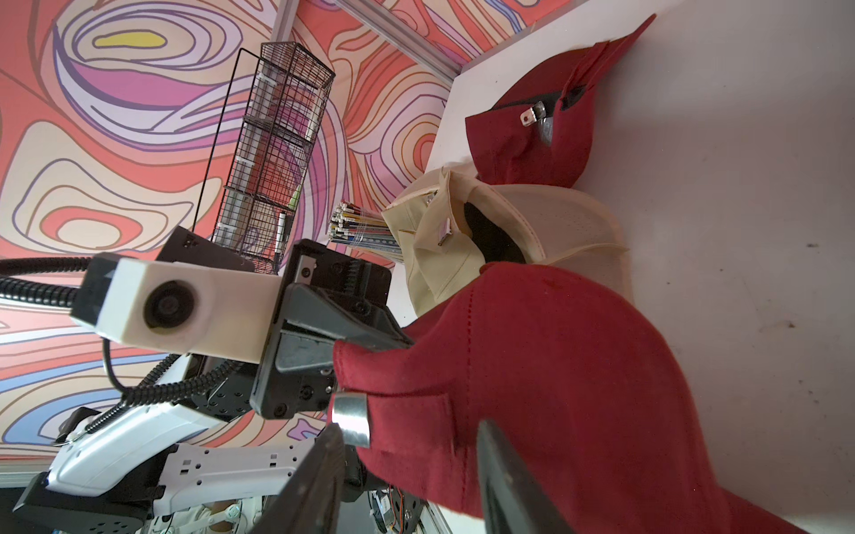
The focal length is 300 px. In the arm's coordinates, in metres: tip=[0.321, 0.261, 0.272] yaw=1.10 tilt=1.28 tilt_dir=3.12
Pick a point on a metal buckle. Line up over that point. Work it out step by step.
Metal buckle: pixel (352, 416)
Where the gripper would land: (443, 439)
Gap right in the image ≈ -0.029 m
Gap up in the image ≈ 0.008 m
Image right, in the arm's axes = (cos(yaw), sin(yaw)) = (cos(1.10), sin(1.10)) = (0.454, 0.891)
Image up, in the arm's axes = (-sin(yaw), cos(yaw)) = (-0.891, 0.454)
Move = gap right · image right + gap up · image up = -0.029 · (0.454, 0.891) + 0.008 · (-0.891, 0.454) = (-0.020, -0.022) m
New position = tip + move = (0.321, 0.261) + (-0.020, -0.022) = (0.301, 0.239) m
Length of the move = √((-0.020)² + (-0.022)²) = 0.030 m
Lined up before moving (within 0.02 m)? 0.030 ≥ 0.02, so no
